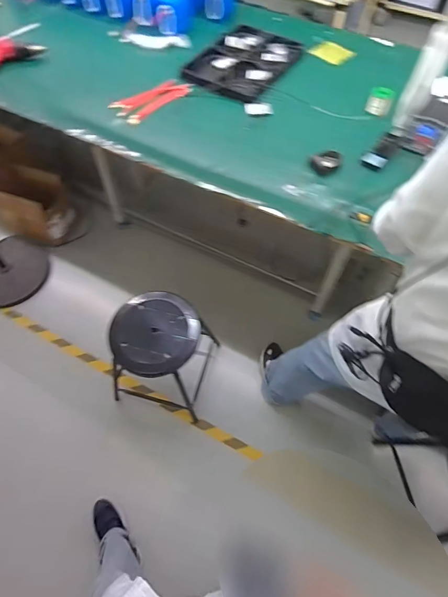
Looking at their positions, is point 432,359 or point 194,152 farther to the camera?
point 194,152

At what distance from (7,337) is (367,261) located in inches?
68.22

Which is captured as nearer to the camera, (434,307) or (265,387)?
(434,307)

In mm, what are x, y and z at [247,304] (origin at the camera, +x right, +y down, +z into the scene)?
(169, 44, 2638)

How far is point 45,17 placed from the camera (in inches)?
68.48

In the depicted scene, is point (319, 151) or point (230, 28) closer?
point (319, 151)

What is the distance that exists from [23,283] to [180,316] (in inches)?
39.79

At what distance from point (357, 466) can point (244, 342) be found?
4.254 ft

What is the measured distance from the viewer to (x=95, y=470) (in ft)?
5.490

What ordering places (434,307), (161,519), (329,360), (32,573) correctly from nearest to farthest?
1. (434,307)
2. (329,360)
3. (161,519)
4. (32,573)

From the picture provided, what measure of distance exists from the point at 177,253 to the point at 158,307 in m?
1.205

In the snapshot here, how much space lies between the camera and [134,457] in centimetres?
155.2

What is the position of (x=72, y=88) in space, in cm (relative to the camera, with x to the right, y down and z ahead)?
(-73.5, -102.2, 176.0)

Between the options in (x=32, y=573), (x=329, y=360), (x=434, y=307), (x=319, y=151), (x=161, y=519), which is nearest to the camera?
(x=434, y=307)

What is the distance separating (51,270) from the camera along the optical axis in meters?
1.855

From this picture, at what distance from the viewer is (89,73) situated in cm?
178.1

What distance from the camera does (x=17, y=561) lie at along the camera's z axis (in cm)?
178.9

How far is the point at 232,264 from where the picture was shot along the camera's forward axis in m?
2.510

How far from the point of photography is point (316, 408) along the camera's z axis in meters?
1.729

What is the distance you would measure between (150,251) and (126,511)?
1427mm

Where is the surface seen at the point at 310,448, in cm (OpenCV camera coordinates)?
(42.0, 73.4, 177.1)

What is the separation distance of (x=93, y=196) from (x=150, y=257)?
0.506 m

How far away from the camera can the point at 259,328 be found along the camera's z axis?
8.853 feet
